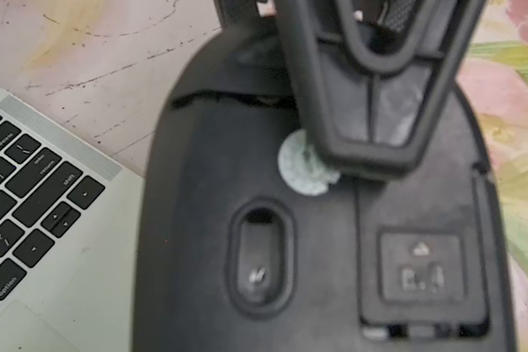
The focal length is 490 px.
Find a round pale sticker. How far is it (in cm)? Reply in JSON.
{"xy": [303, 161], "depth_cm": 7.4}
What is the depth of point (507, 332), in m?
0.07
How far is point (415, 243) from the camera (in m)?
0.07
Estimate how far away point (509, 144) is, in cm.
32.9
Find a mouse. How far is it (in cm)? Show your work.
Position in the image: (312, 295)
Opposite edges: (135, 289), (509, 289)
Size in the image = 509 - 135 = 374 px
True size ≈ 5.5 cm
Distance = focal length × true size / size in the image = 490 × 5.5 / 374 = 7.2 cm
